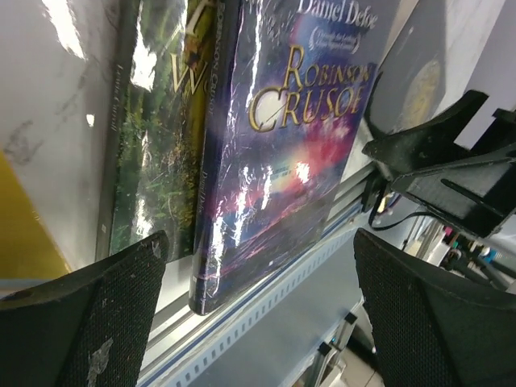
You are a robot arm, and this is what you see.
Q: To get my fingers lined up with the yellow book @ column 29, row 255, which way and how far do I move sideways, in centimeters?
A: left by 9.6
